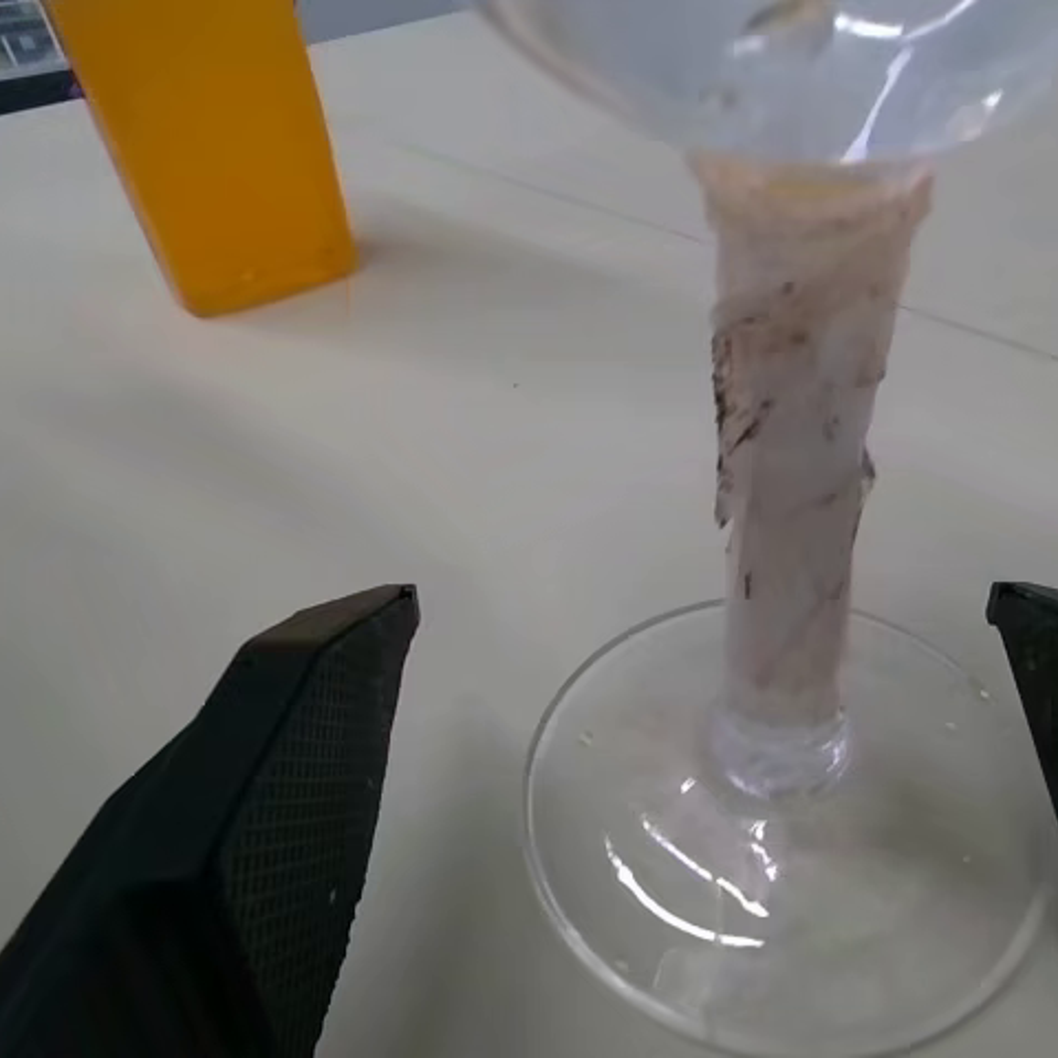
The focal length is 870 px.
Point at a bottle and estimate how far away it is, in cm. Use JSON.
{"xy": [199, 87], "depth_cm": 23.1}
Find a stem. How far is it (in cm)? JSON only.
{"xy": [812, 241], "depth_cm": 6.7}
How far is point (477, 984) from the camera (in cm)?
9.6
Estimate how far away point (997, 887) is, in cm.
10.2
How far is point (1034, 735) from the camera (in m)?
0.09
